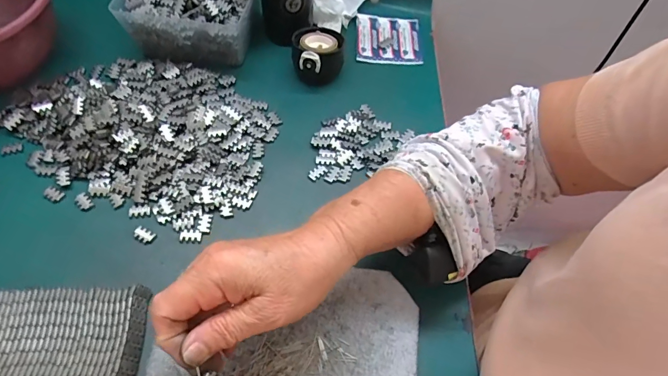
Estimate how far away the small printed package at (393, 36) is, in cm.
52.7
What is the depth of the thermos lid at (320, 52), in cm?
47.5
